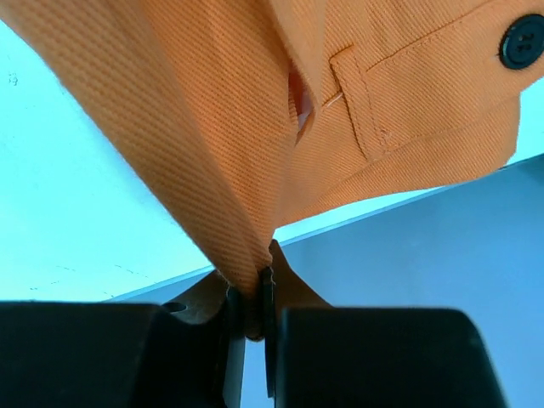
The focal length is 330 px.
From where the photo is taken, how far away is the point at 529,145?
0.211 metres

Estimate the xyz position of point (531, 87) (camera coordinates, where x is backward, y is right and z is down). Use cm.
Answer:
(-18.3, 14.5, -6.8)

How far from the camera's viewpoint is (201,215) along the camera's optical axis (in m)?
0.091

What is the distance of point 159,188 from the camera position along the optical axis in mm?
84

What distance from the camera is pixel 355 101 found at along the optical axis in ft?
0.451

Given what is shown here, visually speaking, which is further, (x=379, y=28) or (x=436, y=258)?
(x=436, y=258)

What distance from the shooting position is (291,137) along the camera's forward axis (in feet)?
0.418

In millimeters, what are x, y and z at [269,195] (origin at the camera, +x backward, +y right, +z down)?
(-131, -1, -5)

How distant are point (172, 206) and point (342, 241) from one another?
175 millimetres

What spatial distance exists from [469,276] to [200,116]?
0.197m

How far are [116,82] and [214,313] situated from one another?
0.054m

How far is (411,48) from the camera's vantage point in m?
0.127

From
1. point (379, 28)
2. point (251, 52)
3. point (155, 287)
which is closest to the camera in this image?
point (251, 52)

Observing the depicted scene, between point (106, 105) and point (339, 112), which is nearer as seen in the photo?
point (106, 105)

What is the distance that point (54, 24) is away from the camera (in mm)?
62

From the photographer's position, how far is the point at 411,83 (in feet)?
0.444

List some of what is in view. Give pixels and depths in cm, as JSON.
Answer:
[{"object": "dark button", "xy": [520, 41], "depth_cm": 13.0}, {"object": "trousers", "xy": [212, 127], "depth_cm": 11.1}]

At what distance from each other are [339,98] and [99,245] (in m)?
0.164
